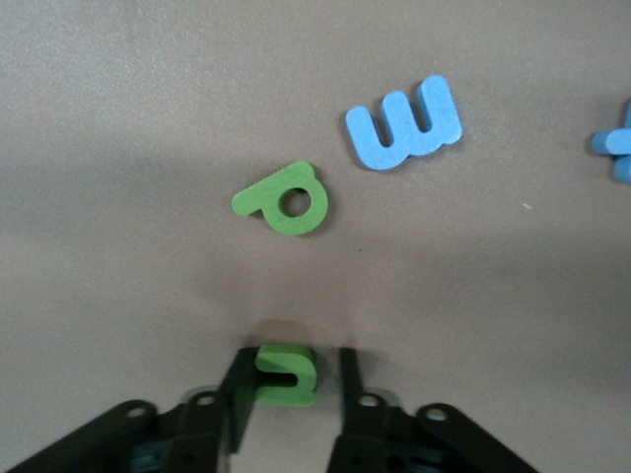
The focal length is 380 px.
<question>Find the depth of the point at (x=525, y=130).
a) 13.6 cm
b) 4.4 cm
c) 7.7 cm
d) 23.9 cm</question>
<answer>a</answer>
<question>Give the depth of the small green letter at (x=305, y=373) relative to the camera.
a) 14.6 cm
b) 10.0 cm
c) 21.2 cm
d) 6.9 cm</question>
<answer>a</answer>
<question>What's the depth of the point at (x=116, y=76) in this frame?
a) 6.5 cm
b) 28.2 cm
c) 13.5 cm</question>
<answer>c</answer>
